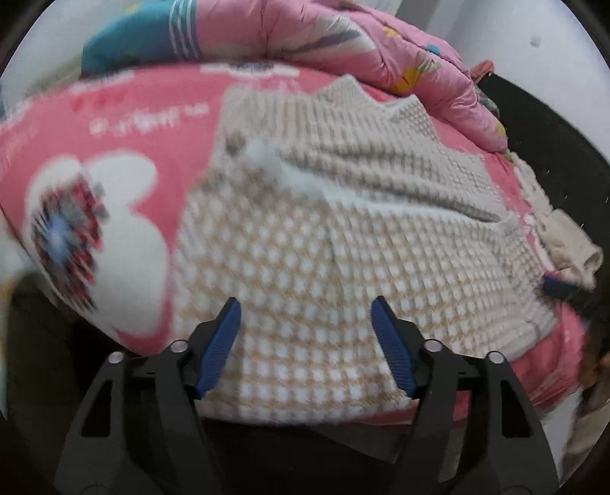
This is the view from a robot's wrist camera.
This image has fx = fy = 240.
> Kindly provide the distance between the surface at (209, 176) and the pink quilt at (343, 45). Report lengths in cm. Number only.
64.5
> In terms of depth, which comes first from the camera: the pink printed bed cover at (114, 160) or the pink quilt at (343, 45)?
pink printed bed cover
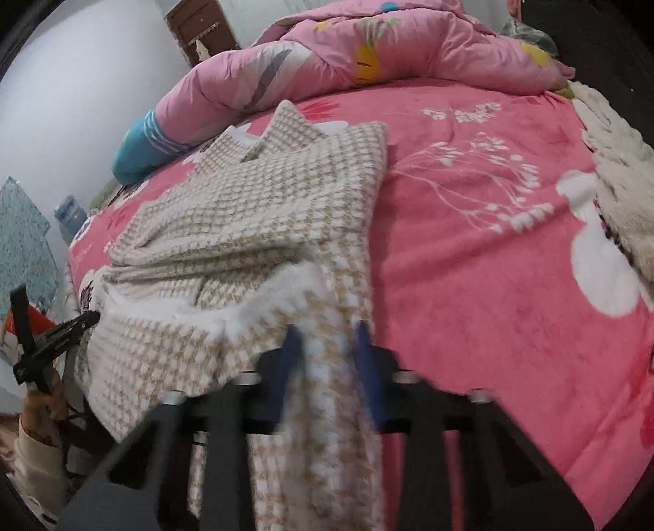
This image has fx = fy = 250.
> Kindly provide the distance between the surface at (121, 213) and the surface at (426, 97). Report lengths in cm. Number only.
88.6
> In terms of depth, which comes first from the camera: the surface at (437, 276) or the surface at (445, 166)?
surface at (437, 276)
